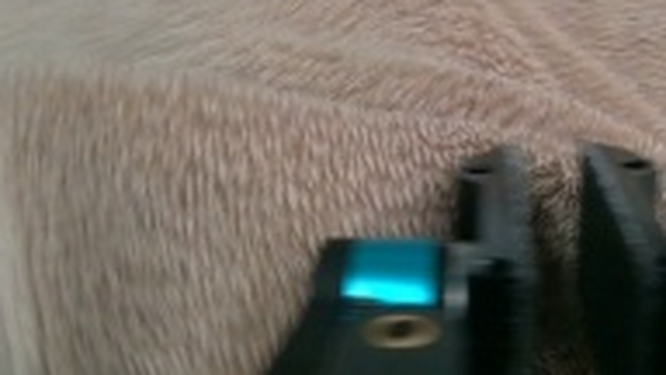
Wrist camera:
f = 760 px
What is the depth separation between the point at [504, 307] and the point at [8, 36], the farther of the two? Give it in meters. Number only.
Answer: 0.115
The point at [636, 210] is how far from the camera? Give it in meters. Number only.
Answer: 0.089
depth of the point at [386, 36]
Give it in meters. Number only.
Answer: 0.174
